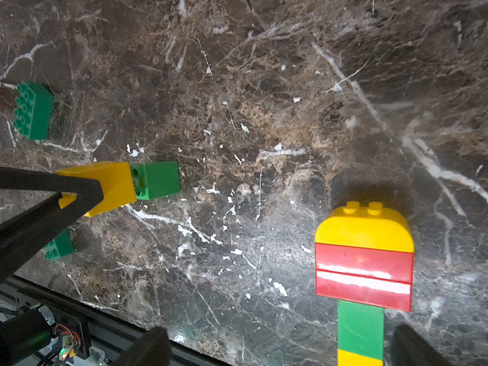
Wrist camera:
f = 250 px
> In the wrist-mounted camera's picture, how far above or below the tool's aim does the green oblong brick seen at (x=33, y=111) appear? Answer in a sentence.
From the hand camera's perspective, the green oblong brick seen at (x=33, y=111) is offset from the gripper centerline by 40 millimeters up.
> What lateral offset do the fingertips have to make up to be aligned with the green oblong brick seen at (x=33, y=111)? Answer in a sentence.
The lateral offset of the green oblong brick seen at (x=33, y=111) from the gripper fingertips is 320 millimeters left.
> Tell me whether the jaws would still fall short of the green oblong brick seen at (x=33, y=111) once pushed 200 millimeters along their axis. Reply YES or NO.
YES
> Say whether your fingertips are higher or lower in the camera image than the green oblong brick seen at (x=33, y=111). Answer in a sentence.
The fingertips are lower in the camera image.
